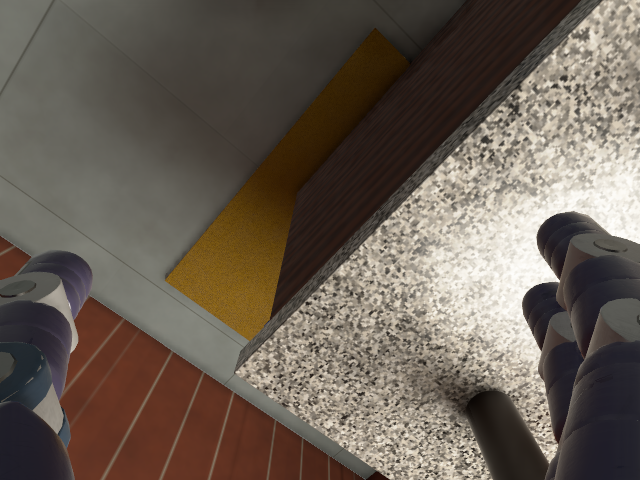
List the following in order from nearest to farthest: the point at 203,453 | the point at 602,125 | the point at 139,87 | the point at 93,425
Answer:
the point at 602,125, the point at 93,425, the point at 139,87, the point at 203,453

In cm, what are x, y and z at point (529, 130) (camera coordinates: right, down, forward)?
(22.4, -11.7, 45.0)

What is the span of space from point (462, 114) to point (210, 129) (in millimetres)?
970

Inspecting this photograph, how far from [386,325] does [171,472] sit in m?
1.100

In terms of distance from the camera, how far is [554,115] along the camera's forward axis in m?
0.445

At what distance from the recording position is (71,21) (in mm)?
1248

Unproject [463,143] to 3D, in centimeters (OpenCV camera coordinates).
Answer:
(15.5, -10.4, 45.6)

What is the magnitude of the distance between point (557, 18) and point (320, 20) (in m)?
0.856

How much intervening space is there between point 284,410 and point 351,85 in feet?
4.289

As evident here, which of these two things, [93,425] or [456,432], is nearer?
[456,432]

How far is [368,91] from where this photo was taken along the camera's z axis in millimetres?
1293

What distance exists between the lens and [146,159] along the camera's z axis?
1.395m

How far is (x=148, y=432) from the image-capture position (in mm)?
1332

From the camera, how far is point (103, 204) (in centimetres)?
145.2

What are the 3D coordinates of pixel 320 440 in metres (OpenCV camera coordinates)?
(0.002, 0.871, 1.833)

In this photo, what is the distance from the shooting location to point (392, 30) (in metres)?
1.252

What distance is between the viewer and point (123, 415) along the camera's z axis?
131.6 cm

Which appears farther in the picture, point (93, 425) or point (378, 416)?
point (93, 425)

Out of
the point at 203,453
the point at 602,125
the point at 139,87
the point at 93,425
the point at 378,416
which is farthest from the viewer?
the point at 203,453

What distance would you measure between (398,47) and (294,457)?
1557 mm

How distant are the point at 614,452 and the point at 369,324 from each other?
499mm

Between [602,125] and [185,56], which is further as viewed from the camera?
[185,56]

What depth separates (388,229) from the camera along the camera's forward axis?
49.2 cm
